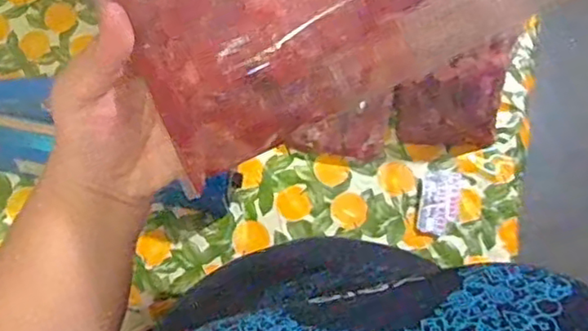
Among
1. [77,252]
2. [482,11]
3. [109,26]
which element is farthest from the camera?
[482,11]

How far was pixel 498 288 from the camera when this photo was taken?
0.30 m

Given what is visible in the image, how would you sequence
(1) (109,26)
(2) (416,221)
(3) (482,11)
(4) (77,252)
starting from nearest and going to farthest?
(1) (109,26)
(4) (77,252)
(3) (482,11)
(2) (416,221)

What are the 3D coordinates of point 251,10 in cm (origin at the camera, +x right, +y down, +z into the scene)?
(-2.1, -7.6, 29.4)

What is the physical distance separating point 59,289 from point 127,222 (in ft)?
0.17

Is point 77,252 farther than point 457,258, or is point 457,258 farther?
point 457,258

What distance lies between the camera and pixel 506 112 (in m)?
0.86

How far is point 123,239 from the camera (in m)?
0.35

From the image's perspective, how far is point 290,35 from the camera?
29.5 centimetres

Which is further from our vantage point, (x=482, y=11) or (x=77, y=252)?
(x=482, y=11)

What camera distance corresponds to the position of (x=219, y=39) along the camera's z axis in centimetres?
29.6

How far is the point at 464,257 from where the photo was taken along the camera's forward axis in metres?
0.79

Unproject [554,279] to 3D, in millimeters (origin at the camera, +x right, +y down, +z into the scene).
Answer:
(117, 51, 299)

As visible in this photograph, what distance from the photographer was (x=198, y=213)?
756mm

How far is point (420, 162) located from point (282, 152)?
18.2cm

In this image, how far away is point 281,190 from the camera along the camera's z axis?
2.568 feet

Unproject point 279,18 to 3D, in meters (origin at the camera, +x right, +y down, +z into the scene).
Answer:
(-0.008, -0.071, 0.293)

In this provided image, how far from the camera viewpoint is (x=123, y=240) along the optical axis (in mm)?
352

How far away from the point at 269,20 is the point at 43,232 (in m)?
0.17

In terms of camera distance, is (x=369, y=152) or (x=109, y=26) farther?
(x=369, y=152)

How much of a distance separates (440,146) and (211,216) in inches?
12.28

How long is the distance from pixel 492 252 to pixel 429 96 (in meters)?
0.21

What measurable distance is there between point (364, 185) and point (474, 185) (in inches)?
5.57
